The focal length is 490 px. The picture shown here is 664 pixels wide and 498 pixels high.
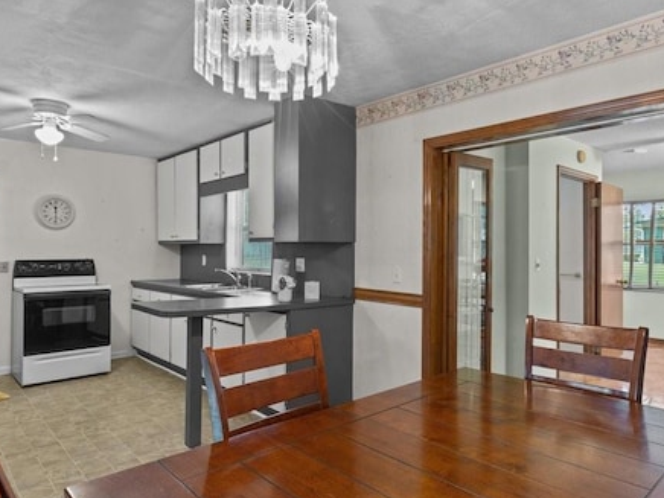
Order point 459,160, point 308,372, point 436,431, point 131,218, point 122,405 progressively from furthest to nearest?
point 131,218 → point 122,405 → point 459,160 → point 308,372 → point 436,431

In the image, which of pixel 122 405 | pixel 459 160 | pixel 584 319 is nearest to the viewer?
pixel 459 160

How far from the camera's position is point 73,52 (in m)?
2.71

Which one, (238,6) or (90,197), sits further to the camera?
(90,197)

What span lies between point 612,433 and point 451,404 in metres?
0.45

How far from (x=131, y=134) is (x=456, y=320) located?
338 centimetres

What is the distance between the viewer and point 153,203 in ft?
19.3

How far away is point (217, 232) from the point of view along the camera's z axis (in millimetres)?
4969

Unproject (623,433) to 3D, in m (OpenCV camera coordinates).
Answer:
(0.79, 0.50, 1.26)

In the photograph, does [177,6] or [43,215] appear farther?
[43,215]

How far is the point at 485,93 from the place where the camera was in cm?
281

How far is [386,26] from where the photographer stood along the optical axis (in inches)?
90.3

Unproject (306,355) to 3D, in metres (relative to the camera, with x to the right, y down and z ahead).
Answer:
(-0.08, 0.35, 1.59)

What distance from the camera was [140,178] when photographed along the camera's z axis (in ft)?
19.0

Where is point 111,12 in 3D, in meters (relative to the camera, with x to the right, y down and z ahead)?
(-0.97, -1.04, 2.25)

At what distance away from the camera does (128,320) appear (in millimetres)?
5695

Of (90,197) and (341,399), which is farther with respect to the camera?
(90,197)

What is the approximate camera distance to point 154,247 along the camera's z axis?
5917mm

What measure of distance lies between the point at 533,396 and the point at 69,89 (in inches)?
130

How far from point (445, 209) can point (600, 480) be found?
2.27 metres

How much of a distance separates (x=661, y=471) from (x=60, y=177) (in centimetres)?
565

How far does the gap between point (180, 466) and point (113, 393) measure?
3.60 m

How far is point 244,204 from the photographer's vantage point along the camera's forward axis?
16.3 feet
